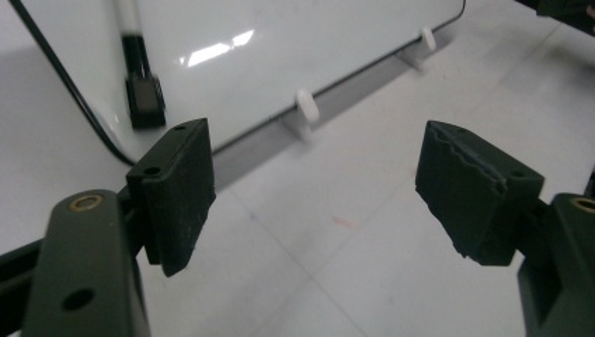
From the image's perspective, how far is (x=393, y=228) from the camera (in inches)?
7.74

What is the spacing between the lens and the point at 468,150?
85mm

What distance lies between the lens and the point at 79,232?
62 mm

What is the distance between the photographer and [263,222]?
18.3 cm

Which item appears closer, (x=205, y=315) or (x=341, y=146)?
(x=205, y=315)

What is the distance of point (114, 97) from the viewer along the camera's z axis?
14.3 cm

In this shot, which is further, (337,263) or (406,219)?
(406,219)

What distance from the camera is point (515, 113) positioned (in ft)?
0.979

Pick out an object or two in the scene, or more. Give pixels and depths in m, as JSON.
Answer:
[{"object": "pegs", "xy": [306, 106], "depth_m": 0.202}]

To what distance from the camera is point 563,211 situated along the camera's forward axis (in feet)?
0.215

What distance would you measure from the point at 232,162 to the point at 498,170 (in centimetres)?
16.0

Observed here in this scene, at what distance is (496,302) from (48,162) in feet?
0.923

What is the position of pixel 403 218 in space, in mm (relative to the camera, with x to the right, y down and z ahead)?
(72, 34, 202)

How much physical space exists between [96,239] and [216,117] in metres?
0.119

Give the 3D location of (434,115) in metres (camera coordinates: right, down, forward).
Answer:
(0.125, -0.047, 0.273)

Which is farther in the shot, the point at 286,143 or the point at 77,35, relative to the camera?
the point at 286,143

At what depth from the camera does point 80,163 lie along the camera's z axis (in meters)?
0.185

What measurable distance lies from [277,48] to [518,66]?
32.0 centimetres
